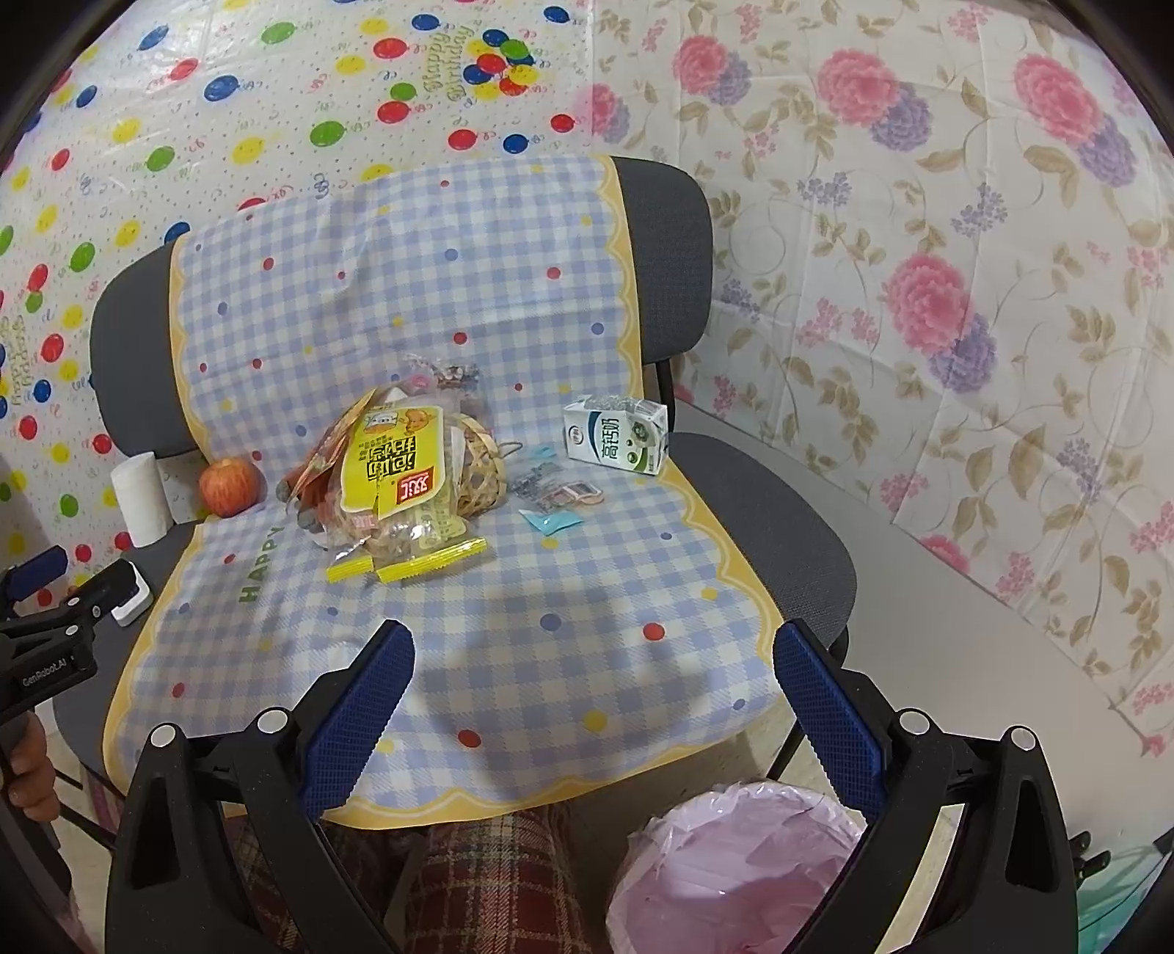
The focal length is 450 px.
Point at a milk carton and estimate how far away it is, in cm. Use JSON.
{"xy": [613, 432], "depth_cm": 47.8}
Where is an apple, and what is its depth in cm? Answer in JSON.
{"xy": [230, 485], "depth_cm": 40.4}
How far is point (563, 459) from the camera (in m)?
0.511
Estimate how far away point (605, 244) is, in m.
0.467
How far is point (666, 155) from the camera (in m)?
0.549
